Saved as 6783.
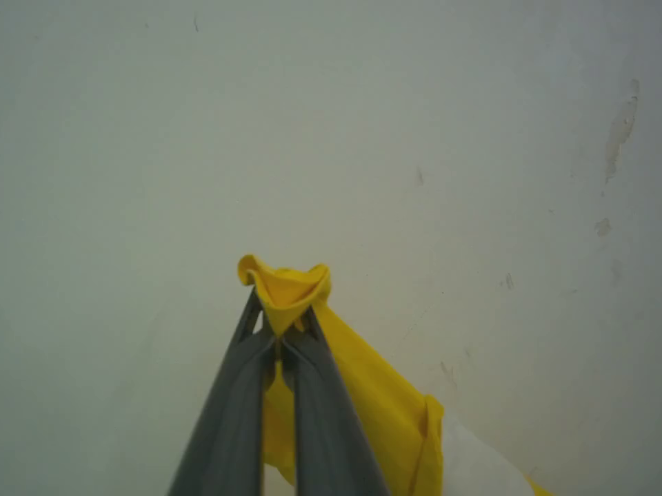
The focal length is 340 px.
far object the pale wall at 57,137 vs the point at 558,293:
point at 558,293
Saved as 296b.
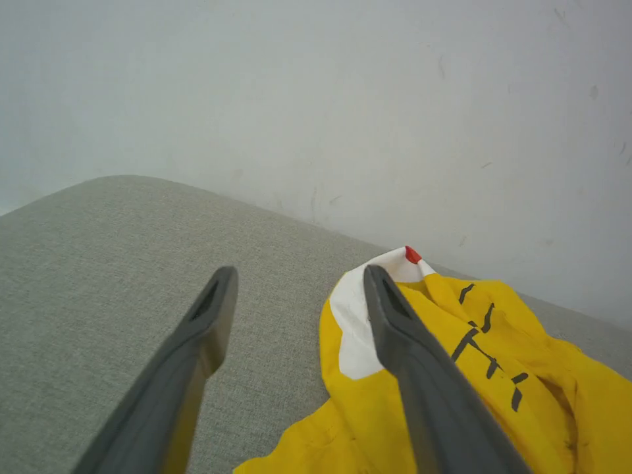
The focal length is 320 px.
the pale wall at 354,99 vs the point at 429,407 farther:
pale wall at 354,99
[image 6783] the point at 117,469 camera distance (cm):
25.1
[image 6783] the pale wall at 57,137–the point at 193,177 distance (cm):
10.2
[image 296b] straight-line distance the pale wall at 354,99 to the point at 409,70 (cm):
8.6
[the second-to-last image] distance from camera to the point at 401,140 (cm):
28.6
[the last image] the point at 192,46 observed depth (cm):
48.7
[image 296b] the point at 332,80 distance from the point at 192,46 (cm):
22.5
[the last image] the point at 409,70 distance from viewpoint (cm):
44.9
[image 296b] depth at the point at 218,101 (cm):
52.3
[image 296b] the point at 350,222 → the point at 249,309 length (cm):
35.4
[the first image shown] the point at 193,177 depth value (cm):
24.7
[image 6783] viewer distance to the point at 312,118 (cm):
26.7
